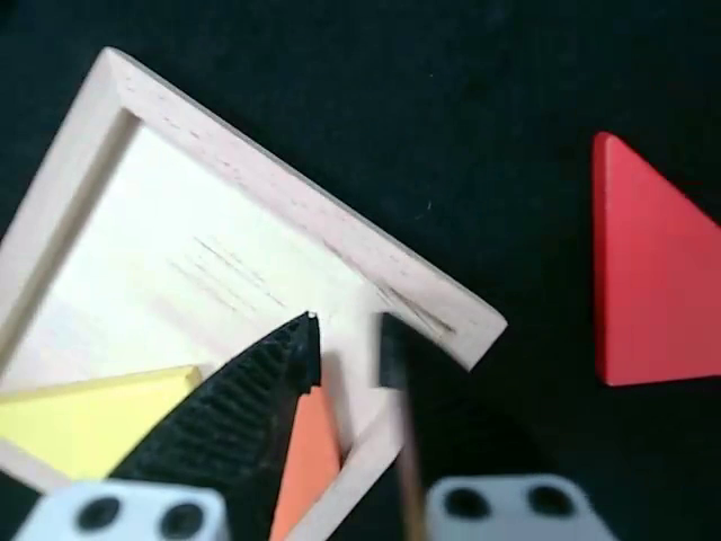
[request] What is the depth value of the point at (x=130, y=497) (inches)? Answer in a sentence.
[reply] The photo places the point at (x=130, y=497) at a depth of 2.9 in.
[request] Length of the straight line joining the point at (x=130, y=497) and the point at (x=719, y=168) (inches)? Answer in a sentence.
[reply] Taking depth into account, the point at (x=130, y=497) and the point at (x=719, y=168) are 6.1 in apart.
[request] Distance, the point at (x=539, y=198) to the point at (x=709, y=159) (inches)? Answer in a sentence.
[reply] As the crow flies, the point at (x=539, y=198) to the point at (x=709, y=159) is 1.8 in.
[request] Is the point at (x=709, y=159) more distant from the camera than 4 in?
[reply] yes
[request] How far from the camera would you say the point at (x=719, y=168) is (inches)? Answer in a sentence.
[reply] The depth at the point at (x=719, y=168) is 5.4 in.
